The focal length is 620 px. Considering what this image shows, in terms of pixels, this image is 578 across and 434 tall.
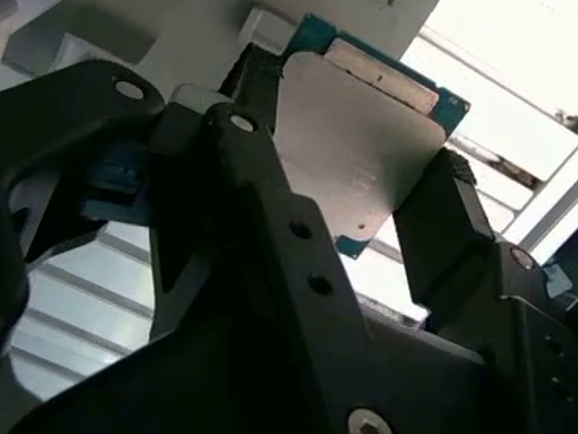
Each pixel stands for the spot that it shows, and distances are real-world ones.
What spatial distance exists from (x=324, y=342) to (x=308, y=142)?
81 millimetres

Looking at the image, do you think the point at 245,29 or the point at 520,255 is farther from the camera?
the point at 245,29

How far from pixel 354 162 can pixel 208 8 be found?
17.1 cm

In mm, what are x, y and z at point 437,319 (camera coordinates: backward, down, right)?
(-124, 20, 29)

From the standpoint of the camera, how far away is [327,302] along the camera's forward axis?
79 mm

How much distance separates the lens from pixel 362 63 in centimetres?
13.8

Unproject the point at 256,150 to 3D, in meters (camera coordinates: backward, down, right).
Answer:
(-0.106, -0.011, -0.005)

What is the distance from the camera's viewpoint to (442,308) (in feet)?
0.413

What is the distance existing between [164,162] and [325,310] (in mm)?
44

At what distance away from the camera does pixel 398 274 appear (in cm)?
38.0

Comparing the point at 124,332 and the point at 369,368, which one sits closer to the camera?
the point at 369,368

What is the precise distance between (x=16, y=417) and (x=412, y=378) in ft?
0.158

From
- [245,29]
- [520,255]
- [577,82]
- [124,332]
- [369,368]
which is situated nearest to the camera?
[369,368]

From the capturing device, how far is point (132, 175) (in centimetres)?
10.7

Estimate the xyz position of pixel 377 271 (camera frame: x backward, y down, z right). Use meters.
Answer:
(-0.378, 0.032, 0.054)

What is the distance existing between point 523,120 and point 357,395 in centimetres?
28.6

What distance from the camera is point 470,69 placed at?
306mm

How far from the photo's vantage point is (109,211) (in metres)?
0.107

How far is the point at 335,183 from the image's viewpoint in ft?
0.503

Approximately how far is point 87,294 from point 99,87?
314mm

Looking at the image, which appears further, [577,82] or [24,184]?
[577,82]

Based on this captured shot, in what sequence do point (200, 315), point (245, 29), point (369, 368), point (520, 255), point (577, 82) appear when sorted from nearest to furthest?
point (369, 368)
point (200, 315)
point (520, 255)
point (245, 29)
point (577, 82)

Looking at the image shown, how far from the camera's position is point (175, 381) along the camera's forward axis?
72 mm
